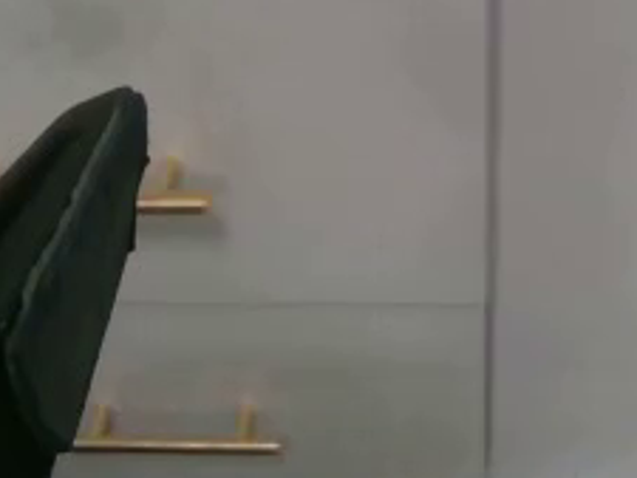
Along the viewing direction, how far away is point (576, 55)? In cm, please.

It's roughly 40.8 cm from the lens.

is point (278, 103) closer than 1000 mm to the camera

Yes

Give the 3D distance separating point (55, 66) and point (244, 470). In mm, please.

About 429 mm apart.

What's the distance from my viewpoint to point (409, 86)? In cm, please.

It's roughly 43.1 cm from the lens.

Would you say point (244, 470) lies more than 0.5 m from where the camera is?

Yes

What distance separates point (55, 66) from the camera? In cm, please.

Its depth is about 43.9 cm.

